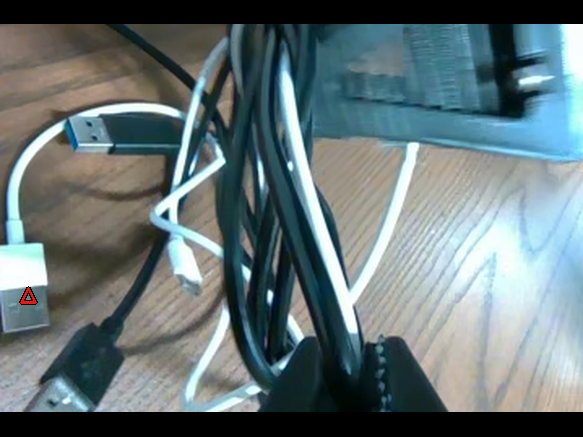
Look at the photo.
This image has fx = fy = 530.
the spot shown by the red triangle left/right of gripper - Left.
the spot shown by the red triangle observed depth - 6.4 inches.
